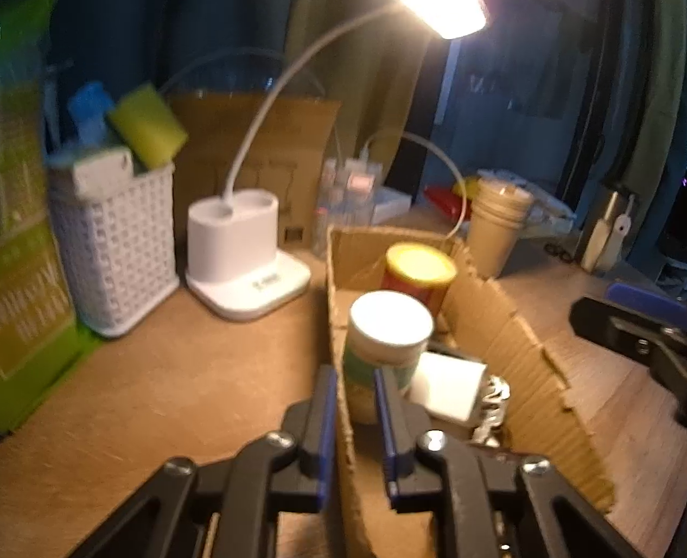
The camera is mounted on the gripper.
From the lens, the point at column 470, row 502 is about 0.054 meters away.
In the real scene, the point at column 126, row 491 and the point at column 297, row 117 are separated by 0.323 meters, point to point.
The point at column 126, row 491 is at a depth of 0.128 meters.
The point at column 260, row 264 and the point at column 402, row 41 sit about 0.375 meters from each other.
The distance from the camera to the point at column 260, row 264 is 0.314 meters.
